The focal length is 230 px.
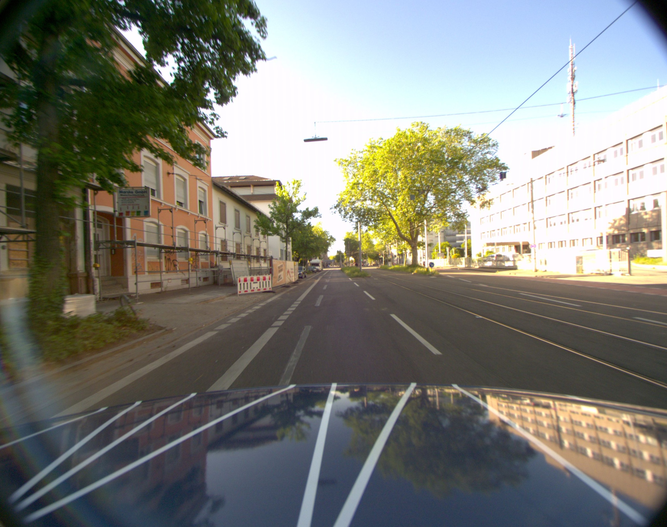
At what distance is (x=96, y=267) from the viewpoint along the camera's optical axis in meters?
8.92

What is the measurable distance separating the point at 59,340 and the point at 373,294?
34.2ft

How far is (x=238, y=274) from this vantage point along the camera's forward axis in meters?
17.4

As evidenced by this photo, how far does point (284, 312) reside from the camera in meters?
8.40

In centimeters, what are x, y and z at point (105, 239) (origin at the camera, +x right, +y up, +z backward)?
(-1033, 119, -1057)

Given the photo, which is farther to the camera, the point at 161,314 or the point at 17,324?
the point at 161,314

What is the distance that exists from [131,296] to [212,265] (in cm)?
749

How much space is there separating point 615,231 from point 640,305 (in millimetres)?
47354

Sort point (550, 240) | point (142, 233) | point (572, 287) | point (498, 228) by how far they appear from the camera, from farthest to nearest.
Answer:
point (498, 228)
point (550, 240)
point (572, 287)
point (142, 233)

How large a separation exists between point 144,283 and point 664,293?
76.6ft

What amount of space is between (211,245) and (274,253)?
67.8ft

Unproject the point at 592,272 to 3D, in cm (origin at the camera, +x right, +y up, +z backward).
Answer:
(2138, -51, -1946)

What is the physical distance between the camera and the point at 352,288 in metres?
15.4

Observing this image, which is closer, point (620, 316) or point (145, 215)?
point (620, 316)

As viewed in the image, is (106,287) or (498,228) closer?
(106,287)

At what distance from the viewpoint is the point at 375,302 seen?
966 cm

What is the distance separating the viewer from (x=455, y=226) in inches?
1351

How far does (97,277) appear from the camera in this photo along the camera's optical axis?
8.90m

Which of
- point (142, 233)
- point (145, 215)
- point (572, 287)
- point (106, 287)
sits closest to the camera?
point (145, 215)

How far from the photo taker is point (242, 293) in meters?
12.5

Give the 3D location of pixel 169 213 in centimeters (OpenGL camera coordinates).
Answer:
(-944, 298, -1339)

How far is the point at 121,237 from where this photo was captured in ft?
34.6

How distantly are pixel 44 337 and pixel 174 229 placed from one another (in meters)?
11.4
